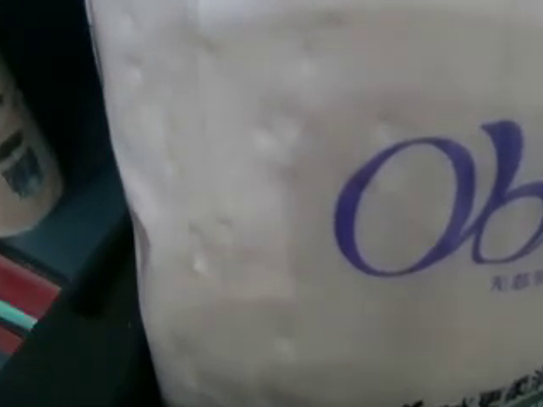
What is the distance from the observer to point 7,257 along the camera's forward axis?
399 millimetres

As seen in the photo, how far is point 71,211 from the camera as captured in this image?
1.341 ft

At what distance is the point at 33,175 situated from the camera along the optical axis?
1.253ft

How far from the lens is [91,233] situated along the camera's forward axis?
399 mm
